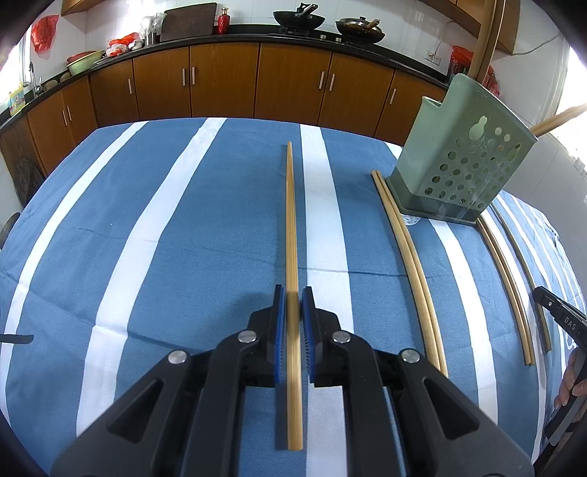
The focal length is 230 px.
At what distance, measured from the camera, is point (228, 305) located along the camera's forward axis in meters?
0.123

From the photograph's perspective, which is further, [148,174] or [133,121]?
[133,121]

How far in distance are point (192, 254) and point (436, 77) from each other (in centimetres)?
228.3

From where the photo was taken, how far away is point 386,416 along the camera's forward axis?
1.58 inches

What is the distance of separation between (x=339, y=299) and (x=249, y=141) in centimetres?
20.1

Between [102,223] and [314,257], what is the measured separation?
0.179m

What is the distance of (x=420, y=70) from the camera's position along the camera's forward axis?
4.208ft

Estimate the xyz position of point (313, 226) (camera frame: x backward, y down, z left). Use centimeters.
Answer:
(-17.1, -1.0, -1.6)

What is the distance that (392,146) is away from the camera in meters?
0.299

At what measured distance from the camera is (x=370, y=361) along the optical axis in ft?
0.203

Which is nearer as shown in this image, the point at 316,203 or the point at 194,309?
the point at 194,309

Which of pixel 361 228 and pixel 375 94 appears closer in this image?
pixel 361 228

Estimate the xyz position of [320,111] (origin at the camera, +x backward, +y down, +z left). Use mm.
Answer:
(-1173, -758, -160)

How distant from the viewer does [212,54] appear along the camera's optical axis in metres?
0.838

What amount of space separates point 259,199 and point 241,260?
0.060 m

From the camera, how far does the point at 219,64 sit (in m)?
0.893

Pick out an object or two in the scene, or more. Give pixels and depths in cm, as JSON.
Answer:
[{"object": "green utensil holder", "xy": [458, 172], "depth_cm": 16.0}, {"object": "striped tablecloth", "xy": [183, 239], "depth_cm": 14.6}]

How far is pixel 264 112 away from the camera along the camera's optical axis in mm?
1162
